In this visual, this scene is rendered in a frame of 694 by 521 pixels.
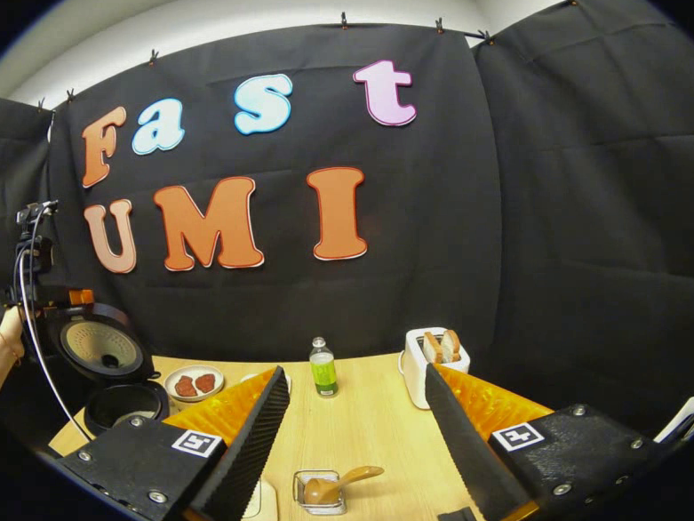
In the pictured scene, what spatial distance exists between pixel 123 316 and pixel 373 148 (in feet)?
2.679

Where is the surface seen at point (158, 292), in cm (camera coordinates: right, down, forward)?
(-68.8, 14.6, 86.8)

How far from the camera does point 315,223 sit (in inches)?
32.78

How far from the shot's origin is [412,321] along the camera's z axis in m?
0.918

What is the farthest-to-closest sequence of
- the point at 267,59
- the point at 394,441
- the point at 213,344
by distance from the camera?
the point at 213,344 > the point at 267,59 > the point at 394,441

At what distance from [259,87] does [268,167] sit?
31.9 centimetres

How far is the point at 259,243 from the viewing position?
83.6cm

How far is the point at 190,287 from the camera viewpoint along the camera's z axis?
86.5 centimetres

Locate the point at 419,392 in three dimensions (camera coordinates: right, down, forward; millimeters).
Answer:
(161, 339, 560)

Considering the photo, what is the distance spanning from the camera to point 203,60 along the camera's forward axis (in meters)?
0.660

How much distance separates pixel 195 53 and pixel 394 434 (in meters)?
1.445

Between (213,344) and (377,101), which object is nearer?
(377,101)

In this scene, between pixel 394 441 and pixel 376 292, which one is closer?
pixel 394 441

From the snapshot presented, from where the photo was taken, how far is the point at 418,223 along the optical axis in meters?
0.842

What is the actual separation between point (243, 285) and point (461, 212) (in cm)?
74.8

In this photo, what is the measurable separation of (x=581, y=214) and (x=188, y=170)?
1.180 metres

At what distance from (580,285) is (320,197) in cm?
81.2

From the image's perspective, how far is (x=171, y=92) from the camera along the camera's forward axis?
684mm

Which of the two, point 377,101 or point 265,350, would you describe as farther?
point 265,350

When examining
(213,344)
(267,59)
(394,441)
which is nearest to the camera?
(394,441)

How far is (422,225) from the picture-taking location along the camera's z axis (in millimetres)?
843

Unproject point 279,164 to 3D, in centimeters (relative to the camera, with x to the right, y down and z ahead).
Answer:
(-20.2, -32.2, 78.1)

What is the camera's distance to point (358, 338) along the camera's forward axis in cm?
92.1
